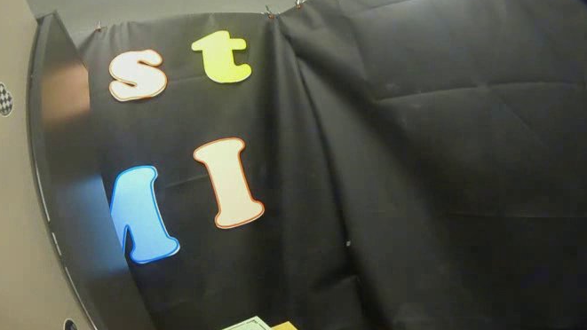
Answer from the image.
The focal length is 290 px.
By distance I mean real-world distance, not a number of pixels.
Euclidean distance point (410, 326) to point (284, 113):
89.3 cm
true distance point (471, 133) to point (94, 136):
101.5 cm
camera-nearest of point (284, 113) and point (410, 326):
Point (410, 326)
